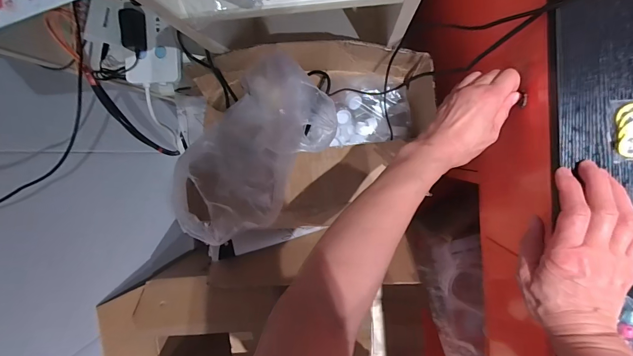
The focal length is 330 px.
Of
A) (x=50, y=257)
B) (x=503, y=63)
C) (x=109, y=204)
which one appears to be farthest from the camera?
(x=109, y=204)

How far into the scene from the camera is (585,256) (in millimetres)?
293

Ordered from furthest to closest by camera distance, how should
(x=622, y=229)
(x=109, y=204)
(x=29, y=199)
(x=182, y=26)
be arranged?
(x=109, y=204)
(x=29, y=199)
(x=182, y=26)
(x=622, y=229)

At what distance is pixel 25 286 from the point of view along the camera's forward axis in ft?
2.282

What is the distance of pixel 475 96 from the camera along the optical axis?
355mm

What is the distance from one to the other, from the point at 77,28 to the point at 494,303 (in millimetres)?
804

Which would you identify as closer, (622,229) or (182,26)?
(622,229)

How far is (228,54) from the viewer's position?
0.544m

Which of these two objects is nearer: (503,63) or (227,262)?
(503,63)

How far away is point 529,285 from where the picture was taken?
324 millimetres

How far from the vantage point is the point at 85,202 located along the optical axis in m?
0.774

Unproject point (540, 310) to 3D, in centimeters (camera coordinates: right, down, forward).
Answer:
(21.6, 12.8, 32.1)

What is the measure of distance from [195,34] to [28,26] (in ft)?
0.868

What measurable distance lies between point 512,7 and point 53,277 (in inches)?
41.26

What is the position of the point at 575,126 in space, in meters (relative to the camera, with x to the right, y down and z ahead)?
(0.251, -0.050, 0.324)

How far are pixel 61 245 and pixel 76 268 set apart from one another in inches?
4.65

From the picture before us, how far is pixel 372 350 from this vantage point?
1.121m

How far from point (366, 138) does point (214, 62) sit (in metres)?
0.291

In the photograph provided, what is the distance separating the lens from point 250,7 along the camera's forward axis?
1.290 ft

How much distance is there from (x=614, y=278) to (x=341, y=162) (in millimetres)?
387

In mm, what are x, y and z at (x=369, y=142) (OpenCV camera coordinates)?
(95, -64, 597)

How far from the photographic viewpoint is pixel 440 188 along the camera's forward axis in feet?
3.714
